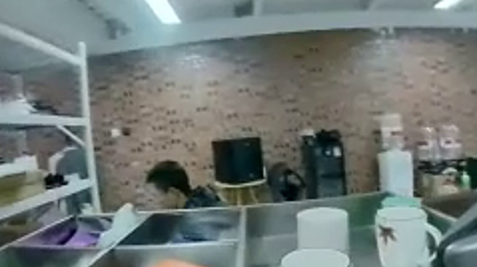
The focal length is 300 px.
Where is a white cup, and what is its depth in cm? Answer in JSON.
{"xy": [322, 226], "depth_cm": 43.7}
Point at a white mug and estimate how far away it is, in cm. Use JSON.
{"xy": [406, 234], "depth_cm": 38.5}
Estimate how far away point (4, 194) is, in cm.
112.6
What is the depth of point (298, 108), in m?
3.550
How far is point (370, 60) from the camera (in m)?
3.500
